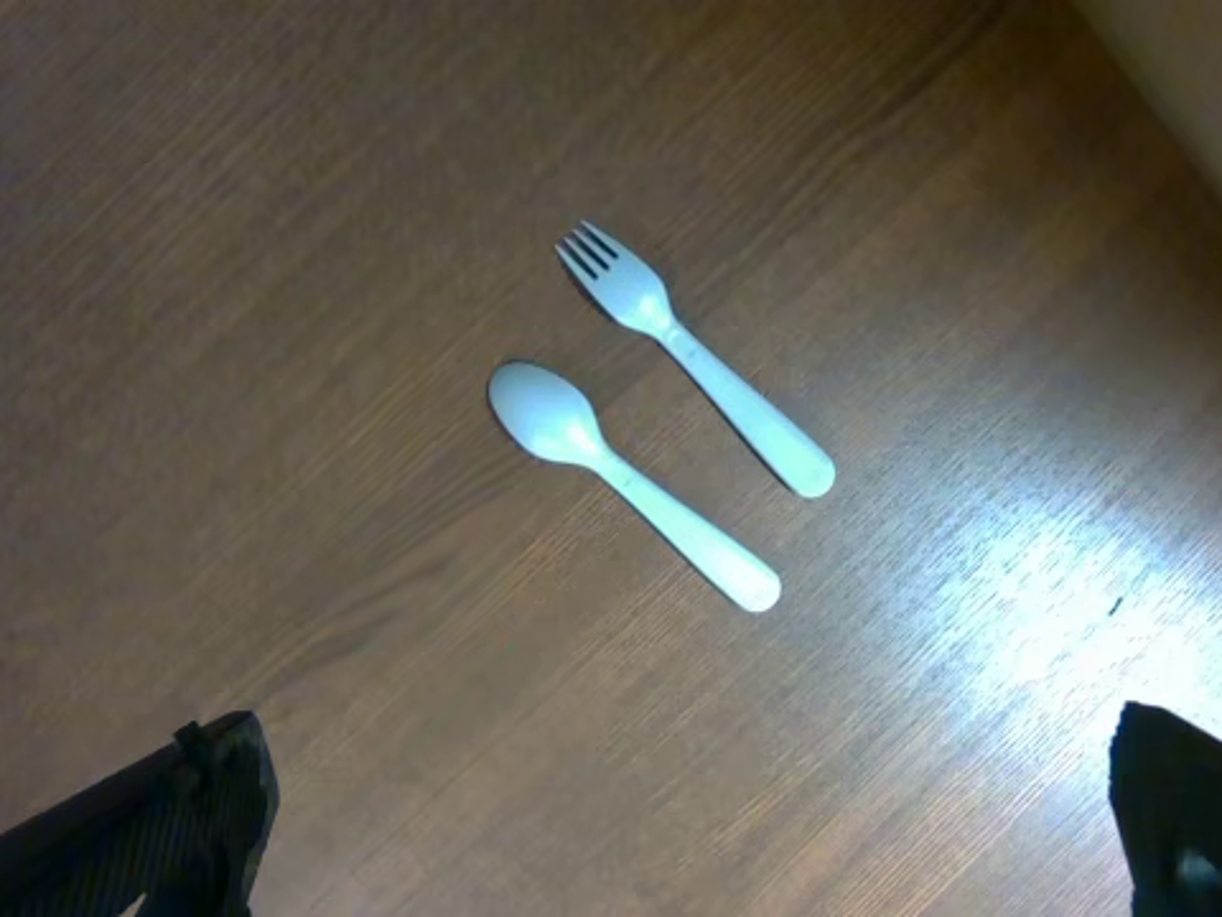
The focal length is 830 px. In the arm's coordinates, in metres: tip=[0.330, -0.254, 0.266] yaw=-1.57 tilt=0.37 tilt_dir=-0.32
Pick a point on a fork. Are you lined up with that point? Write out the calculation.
Fork: at (612, 271)
Where the gripper would land: (596, 487)
Gap right in the picture ~ 0.006 m
Gap up in the picture ~ 0.093 m
Picture right, in the arm's axes = (cos(yaw), sin(yaw)) = (cos(-1.57), sin(-1.57)) = (0.001, -1.000)
Picture up, in the arm's axes = (-sin(yaw), cos(yaw)) = (1.000, 0.001)
Move = gap right * picture right + gap up * picture up = 0.006 * (0.001, -1.000) + 0.093 * (1.000, 0.001) = (0.093, -0.006) m
Target = tip + move = (0.330, -0.254) + (0.093, -0.006) = (0.423, -0.260) m
Distance to move = sqrt(0.093**2 + (-0.006)**2) = 0.093 m
Lined up (within 0.02 m)? 0.093 >= 0.02, so no
